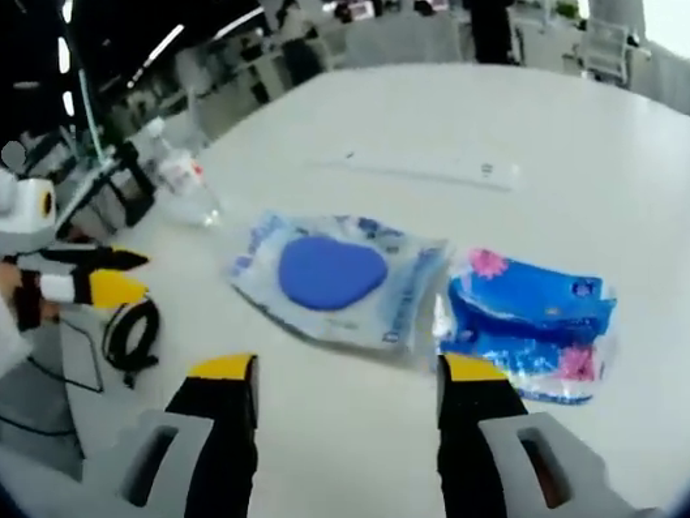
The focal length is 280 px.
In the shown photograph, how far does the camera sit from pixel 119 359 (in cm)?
23.0

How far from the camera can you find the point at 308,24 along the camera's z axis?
95.61 inches

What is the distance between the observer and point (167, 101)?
3535 mm

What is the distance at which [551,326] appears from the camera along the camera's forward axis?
5.62 inches

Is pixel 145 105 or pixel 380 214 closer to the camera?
pixel 380 214

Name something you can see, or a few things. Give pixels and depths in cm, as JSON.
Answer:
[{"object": "tissue pack", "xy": [525, 321], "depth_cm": 15.2}]

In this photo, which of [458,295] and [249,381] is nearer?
[249,381]

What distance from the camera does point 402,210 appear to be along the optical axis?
286 millimetres

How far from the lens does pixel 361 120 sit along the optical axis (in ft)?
1.54

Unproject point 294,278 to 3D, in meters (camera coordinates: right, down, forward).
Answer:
(-0.046, 0.018, 0.251)

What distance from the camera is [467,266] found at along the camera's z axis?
199 mm

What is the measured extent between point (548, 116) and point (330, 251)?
1.434 feet

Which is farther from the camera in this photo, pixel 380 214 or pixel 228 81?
pixel 228 81

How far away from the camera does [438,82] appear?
1.734ft

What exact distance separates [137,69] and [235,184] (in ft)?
17.14

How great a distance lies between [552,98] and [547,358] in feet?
1.74

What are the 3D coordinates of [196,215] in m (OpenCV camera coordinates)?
(-0.221, -0.060, 0.366)

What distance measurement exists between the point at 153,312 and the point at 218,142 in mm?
558
